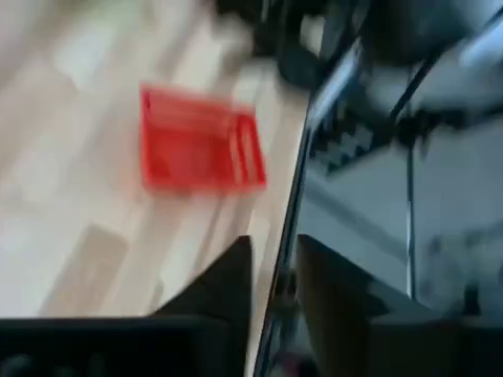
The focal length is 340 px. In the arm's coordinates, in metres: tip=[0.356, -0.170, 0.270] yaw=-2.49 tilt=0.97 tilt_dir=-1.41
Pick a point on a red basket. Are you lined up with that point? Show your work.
Red basket: pixel (200, 142)
Spot straight below the gripper: (84, 322)
Offset right in the image ≈ 0.100 m
Offset up in the image ≈ 0.234 m
Image right, in the arm's axes = (cos(yaw), sin(yaw)) = (cos(-2.49), sin(-2.49)) = (-0.795, -0.606)
Image up, in the arm's axes = (-sin(yaw), cos(yaw)) = (0.606, -0.795)
Move = offset right · image right + offset up · image up = 0.100 · (-0.795, -0.606) + 0.234 · (0.606, -0.795) = (0.062, -0.247) m
Goal = tip + move = (0.356, -0.170) + (0.062, -0.247) = (0.418, -0.417) m
Distance to move = √(0.062² + (-0.247)²) = 0.255 m
Lined up (within 0.02 m)? 0.255 ≥ 0.02, so no
